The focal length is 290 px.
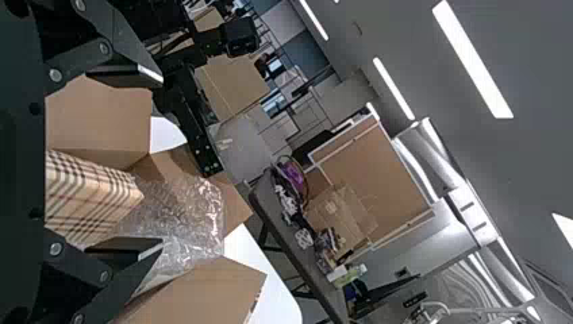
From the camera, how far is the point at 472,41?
2.620 meters

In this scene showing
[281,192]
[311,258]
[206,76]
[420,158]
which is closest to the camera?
[311,258]

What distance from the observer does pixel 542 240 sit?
3.653m

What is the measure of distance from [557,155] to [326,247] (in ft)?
8.172

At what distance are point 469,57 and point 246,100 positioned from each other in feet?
7.298

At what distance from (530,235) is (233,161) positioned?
156.51 inches

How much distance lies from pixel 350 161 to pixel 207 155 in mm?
3189

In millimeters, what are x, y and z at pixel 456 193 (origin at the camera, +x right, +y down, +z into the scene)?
(2229, 449, 3943)

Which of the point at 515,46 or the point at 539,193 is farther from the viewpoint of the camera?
the point at 539,193

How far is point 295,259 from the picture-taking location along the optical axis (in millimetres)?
1236

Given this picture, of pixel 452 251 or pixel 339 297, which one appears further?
pixel 452 251

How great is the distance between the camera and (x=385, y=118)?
6.201 m

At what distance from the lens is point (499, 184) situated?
12.517 feet

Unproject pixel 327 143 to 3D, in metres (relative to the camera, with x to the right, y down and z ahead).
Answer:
(0.428, -0.198, 3.447)

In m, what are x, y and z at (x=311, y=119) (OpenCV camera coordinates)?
(0.422, -0.854, 6.095)

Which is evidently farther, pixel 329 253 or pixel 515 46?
pixel 515 46

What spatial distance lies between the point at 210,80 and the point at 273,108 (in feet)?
10.571

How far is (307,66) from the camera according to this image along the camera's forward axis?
6.372m

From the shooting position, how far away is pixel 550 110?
7.788 feet

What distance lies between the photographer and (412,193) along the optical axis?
11.482ft

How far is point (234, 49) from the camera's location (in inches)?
16.10

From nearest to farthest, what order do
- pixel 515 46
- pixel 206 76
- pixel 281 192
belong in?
pixel 281 192
pixel 515 46
pixel 206 76

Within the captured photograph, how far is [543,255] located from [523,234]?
32.3cm
